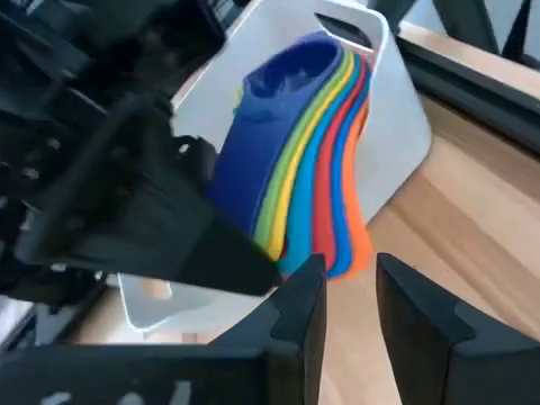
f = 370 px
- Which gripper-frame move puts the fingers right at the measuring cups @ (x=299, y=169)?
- To get to the measuring cups @ (x=299, y=169): 19 millimetres left, 16 millimetres up and 49 millimetres forward.
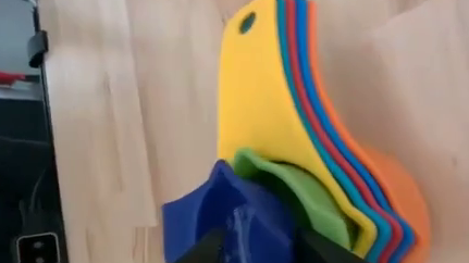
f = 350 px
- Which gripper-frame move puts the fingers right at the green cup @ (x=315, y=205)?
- To get to the green cup @ (x=315, y=205): 16 millimetres right, 10 millimetres up and 4 millimetres forward.
